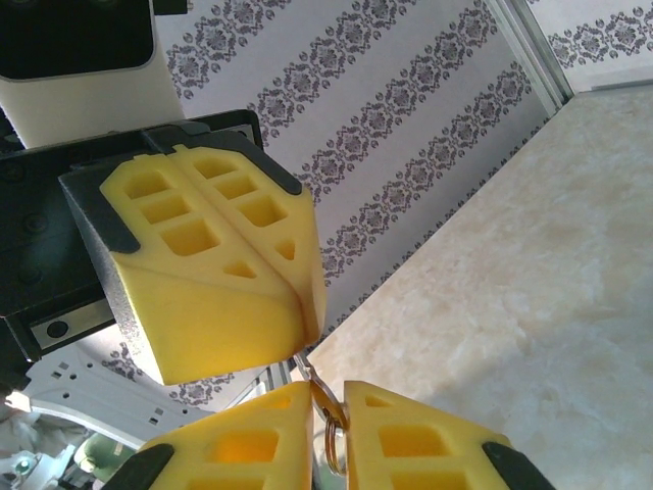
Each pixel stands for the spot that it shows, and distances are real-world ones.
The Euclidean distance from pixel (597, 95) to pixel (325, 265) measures 551mm.
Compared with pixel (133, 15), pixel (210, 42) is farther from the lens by 511mm.
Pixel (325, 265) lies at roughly 768mm from the camera.
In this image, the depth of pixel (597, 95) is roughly 668mm.
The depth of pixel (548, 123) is 713mm.
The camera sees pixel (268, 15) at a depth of 633mm.
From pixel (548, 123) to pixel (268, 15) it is 517mm.
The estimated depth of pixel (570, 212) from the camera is 522mm.
